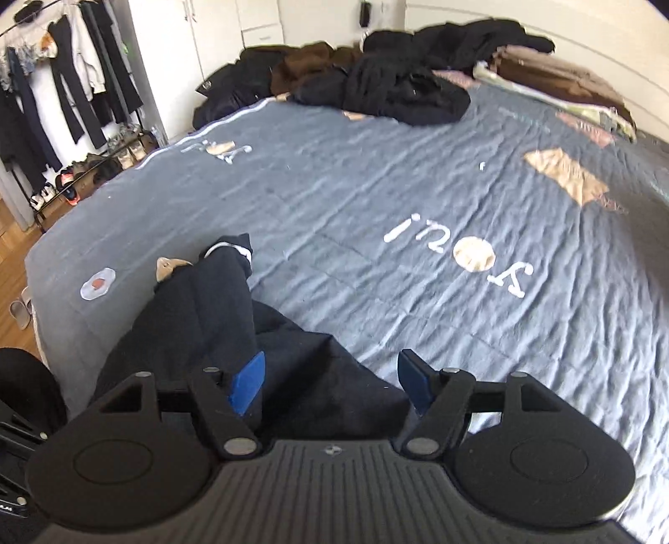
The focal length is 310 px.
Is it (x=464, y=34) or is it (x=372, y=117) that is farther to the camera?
(x=464, y=34)

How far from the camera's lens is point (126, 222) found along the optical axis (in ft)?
1.605

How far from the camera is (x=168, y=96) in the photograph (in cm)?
153.4

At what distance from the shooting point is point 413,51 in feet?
3.361

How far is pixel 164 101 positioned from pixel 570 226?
213.6cm

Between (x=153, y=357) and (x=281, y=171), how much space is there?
420mm

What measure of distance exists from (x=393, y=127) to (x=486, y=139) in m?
0.220

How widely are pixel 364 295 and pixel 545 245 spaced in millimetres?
292

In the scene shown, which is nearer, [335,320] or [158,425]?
[158,425]

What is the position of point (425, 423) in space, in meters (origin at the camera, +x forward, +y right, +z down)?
(0.064, 0.022, 0.032)

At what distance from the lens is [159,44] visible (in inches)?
49.62

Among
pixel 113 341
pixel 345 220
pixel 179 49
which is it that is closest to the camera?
pixel 113 341

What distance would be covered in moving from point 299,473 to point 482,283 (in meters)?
0.359

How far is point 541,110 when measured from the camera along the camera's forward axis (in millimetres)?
773

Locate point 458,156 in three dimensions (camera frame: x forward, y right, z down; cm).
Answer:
(54.7, 25.2, -24.9)

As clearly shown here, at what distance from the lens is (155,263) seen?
1.341 feet

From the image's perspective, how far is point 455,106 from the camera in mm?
616

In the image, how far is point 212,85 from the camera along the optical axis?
111.8 centimetres

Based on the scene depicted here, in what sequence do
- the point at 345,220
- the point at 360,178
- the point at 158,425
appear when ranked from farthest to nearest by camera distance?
the point at 360,178 > the point at 345,220 > the point at 158,425

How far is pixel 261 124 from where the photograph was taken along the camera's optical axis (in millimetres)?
701

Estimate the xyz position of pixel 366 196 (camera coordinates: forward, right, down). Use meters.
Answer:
(0.471, 0.054, -0.133)

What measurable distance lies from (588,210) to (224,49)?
2.260m

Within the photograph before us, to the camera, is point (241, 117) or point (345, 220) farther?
point (241, 117)
